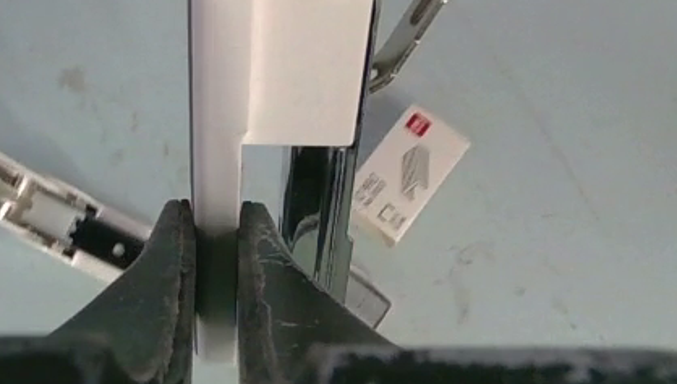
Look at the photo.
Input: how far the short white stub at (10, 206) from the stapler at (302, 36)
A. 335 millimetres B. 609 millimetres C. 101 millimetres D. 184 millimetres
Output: D
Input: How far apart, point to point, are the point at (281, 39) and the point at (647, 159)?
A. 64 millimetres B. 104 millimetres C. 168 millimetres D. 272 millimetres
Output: D
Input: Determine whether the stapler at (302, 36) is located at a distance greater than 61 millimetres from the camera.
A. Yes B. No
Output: A
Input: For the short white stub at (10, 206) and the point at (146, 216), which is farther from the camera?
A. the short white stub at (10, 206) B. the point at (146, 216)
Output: B
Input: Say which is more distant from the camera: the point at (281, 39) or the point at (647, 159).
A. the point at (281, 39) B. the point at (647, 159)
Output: B
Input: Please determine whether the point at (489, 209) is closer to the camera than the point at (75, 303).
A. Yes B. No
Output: B
